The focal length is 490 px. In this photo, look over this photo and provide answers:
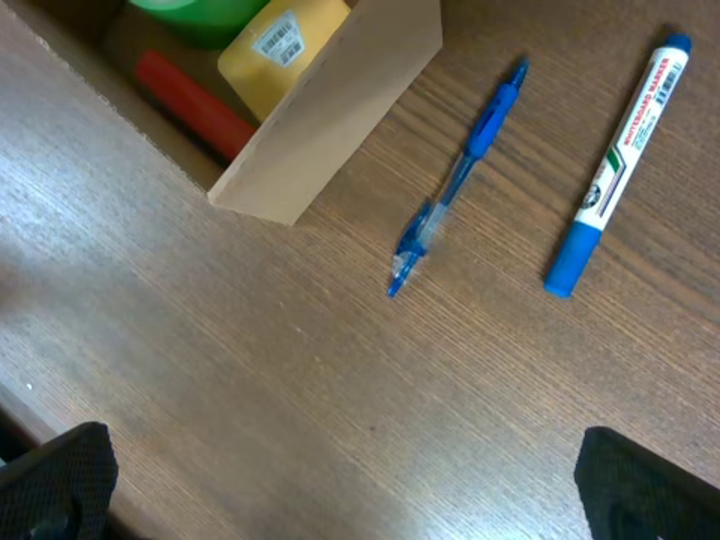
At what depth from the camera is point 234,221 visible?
300mm

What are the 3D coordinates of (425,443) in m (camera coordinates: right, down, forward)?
(0.037, 0.098, 0.277)

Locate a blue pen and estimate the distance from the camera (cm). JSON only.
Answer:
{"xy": [458, 180], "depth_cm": 26.8}

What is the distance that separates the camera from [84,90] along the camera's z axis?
1.056ft

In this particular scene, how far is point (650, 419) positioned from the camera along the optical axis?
0.833ft

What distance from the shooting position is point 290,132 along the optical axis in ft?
0.662

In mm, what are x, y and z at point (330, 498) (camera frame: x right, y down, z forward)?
(-17, 136, 289)

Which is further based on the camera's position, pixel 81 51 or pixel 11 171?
pixel 11 171

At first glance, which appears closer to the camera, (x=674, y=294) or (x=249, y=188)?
(x=249, y=188)

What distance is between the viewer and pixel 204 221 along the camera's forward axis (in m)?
0.304

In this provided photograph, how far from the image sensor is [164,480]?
0.312 metres

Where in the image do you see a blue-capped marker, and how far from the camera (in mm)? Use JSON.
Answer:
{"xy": [618, 165], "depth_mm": 243}

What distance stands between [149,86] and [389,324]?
0.189m

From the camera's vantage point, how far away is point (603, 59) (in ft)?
0.845

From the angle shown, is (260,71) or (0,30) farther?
(0,30)

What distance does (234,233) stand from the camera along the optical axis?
300 mm

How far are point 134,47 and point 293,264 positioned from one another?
17.9 centimetres

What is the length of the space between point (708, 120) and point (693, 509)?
249mm

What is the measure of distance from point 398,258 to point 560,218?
8.9 centimetres
